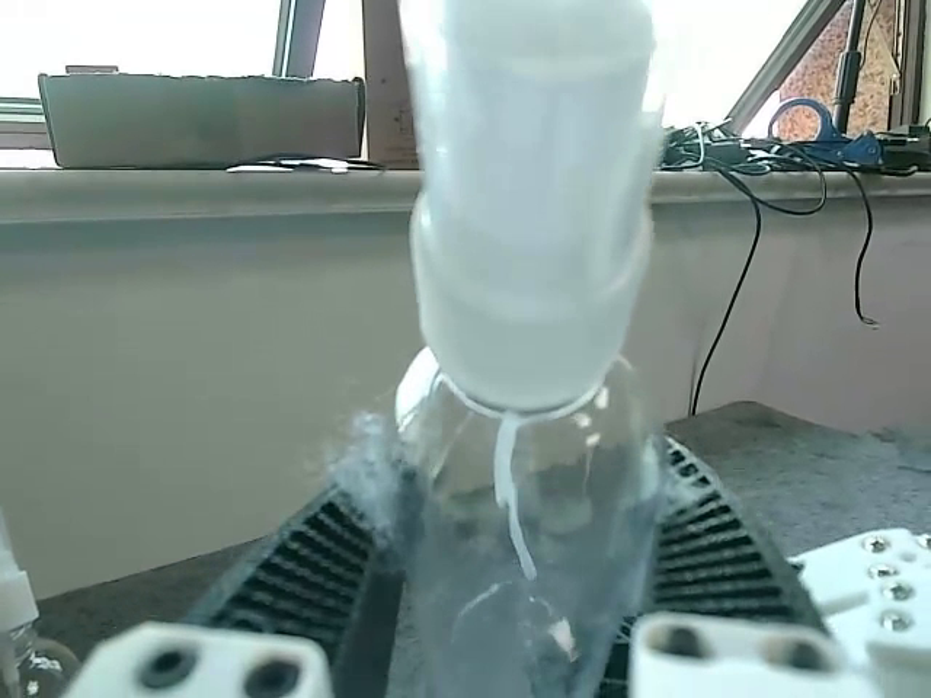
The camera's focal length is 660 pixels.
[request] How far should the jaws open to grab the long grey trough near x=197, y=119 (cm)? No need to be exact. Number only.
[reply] 6
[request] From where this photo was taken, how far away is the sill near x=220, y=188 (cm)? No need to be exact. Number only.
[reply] 45
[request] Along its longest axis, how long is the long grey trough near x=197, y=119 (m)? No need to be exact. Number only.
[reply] 0.20
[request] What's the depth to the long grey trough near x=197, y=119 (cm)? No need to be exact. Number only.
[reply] 42
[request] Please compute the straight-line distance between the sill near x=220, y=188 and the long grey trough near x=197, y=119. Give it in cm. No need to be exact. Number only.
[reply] 5
